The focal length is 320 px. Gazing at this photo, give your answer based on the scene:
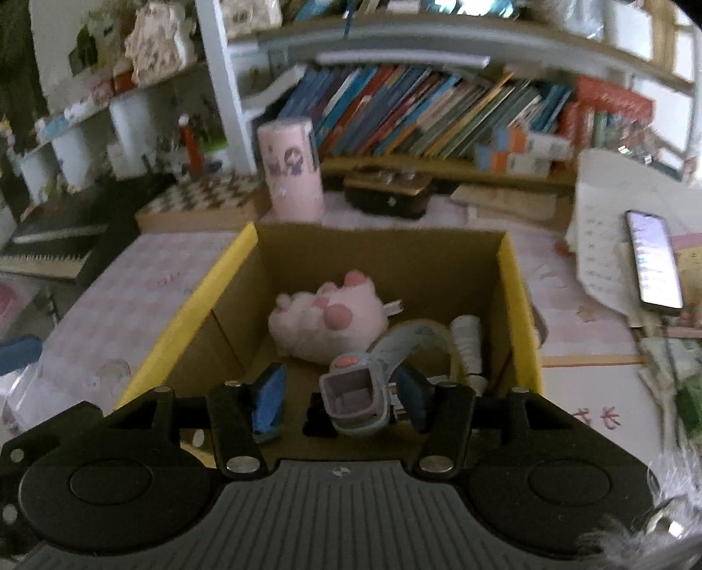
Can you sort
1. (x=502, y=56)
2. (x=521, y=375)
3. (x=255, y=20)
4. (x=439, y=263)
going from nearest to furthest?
(x=521, y=375)
(x=439, y=263)
(x=255, y=20)
(x=502, y=56)

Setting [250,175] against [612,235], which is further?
[250,175]

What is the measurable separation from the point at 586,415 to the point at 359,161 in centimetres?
56.5

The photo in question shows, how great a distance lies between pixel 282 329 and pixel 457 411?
0.23 meters

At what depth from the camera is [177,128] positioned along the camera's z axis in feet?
2.65

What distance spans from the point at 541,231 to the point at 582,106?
1.032 ft

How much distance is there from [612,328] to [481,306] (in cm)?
18.9

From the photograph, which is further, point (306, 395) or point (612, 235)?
point (612, 235)

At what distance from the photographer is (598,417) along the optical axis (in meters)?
0.22

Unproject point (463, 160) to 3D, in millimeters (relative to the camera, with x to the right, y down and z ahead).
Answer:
(244, -256, 576)

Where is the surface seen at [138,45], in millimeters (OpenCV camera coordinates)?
(-414, -508, 436)

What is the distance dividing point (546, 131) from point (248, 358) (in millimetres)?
634

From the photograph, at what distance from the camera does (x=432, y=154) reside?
592 mm

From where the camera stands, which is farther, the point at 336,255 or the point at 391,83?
the point at 391,83

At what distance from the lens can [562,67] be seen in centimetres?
44.6

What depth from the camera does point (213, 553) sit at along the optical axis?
34 millimetres

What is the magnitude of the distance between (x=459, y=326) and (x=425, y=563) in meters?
0.28

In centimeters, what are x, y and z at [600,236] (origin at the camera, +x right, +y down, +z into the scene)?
(35.7, -7.4, 33.8)

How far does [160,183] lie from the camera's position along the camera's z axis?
66.7 cm

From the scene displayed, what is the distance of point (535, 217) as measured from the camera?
45.4 centimetres

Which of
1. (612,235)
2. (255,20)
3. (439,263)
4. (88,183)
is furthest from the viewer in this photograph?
(88,183)

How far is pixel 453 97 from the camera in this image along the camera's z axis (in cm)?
50.4

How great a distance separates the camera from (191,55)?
1.586ft
